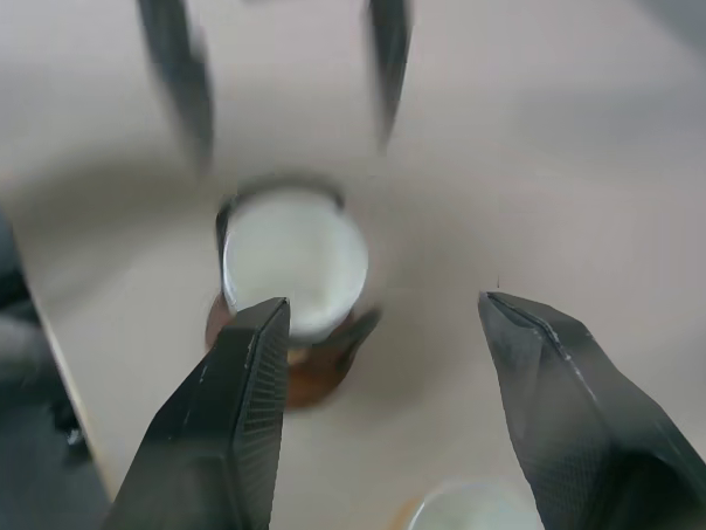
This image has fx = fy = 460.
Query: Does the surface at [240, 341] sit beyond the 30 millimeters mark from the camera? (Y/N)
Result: Y.
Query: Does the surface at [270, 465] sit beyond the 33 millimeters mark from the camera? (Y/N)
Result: Y.
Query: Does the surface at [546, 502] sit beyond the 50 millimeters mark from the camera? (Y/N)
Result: Y.
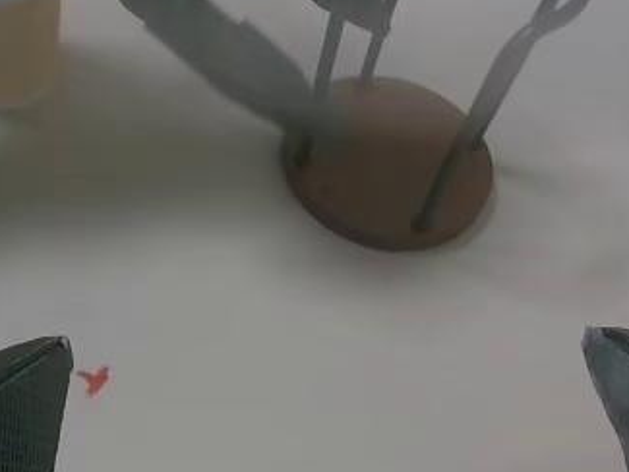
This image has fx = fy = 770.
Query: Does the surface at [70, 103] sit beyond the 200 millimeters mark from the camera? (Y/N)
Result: Y.
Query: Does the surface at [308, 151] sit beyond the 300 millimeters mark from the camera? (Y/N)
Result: Y.
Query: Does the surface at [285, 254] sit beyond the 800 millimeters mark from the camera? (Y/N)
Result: N.
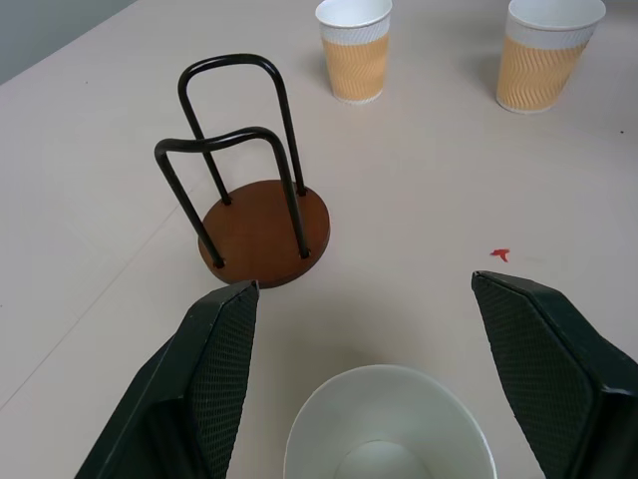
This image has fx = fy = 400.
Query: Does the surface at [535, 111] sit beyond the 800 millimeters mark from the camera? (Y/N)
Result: N.
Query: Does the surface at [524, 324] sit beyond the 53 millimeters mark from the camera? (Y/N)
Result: Y.
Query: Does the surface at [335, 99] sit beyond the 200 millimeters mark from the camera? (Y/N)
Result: Y.
